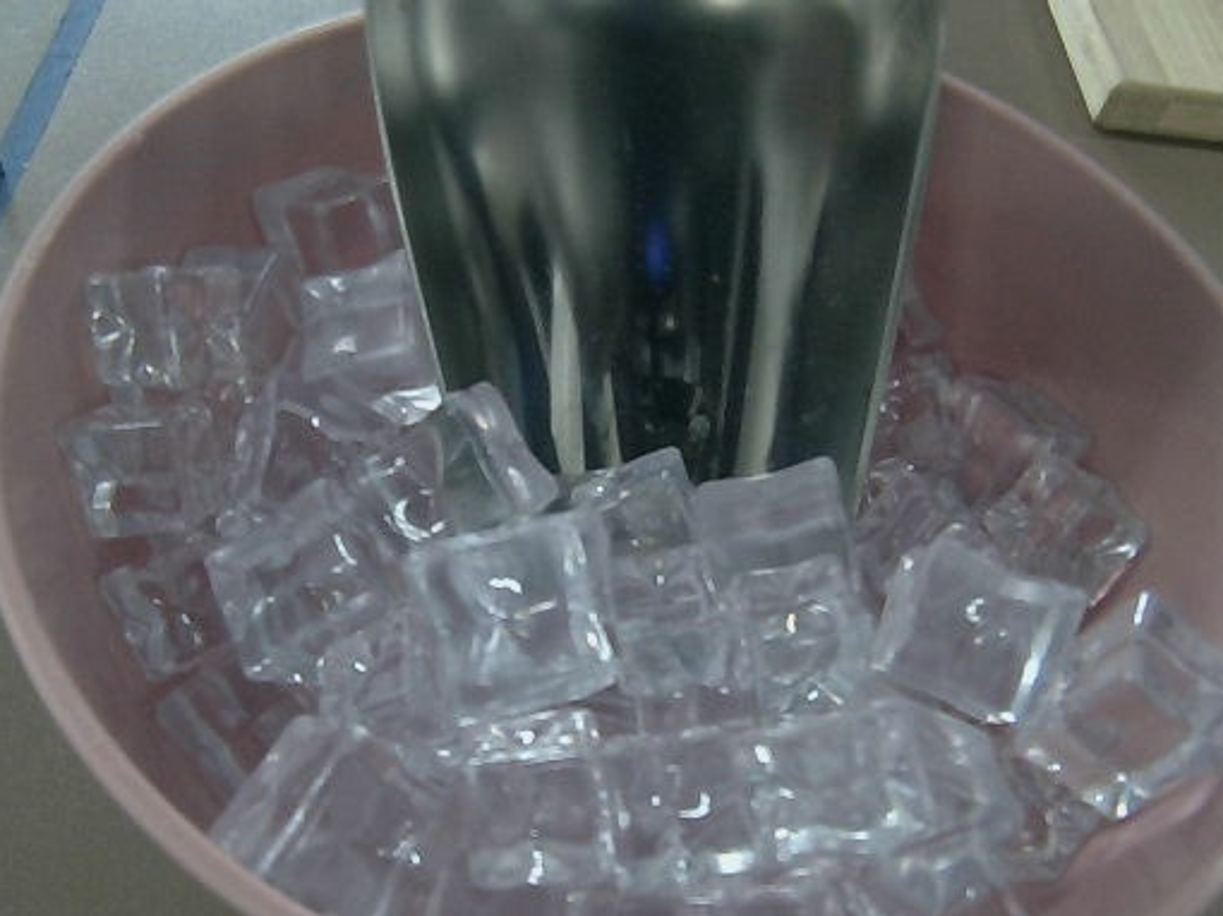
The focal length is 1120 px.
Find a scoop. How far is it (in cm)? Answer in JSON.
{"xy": [660, 281], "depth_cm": 19.3}
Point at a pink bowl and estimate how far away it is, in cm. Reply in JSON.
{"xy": [1061, 286], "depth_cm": 21.9}
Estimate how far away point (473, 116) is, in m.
0.184
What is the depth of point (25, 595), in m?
0.139
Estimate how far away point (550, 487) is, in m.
0.192
